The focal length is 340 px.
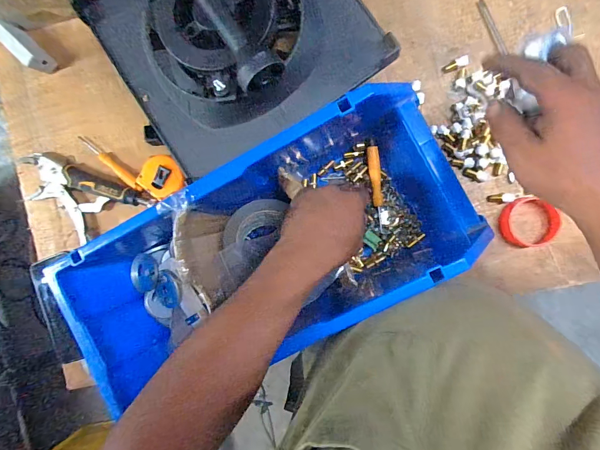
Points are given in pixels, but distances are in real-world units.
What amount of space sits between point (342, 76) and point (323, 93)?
0.100ft

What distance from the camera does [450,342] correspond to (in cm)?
24.5

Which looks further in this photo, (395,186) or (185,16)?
(395,186)

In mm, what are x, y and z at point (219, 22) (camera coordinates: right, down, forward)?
(-82, -207, 354)

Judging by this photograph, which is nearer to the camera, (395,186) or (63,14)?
(395,186)

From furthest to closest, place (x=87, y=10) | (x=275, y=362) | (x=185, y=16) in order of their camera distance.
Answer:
(x=87, y=10)
(x=185, y=16)
(x=275, y=362)

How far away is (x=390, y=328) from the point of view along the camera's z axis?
0.933 ft

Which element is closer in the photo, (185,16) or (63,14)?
(185,16)

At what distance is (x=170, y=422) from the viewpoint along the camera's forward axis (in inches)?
10.55

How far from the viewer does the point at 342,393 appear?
21.9 centimetres

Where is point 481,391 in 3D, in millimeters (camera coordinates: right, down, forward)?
(109, 100, 206)

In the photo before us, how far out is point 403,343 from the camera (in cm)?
25.5

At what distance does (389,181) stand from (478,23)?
0.816 ft

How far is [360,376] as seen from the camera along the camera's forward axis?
0.765 ft

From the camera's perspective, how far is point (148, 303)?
1.539 feet

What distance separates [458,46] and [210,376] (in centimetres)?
51.2

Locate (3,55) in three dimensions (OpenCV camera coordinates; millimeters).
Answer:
(-467, -267, 547)

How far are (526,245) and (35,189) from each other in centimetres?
74.3

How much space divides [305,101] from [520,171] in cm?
24.7

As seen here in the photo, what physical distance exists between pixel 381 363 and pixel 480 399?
6.3 cm

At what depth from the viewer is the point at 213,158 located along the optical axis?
427mm

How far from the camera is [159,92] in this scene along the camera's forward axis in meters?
0.441

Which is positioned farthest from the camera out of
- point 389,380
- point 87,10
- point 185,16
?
point 87,10
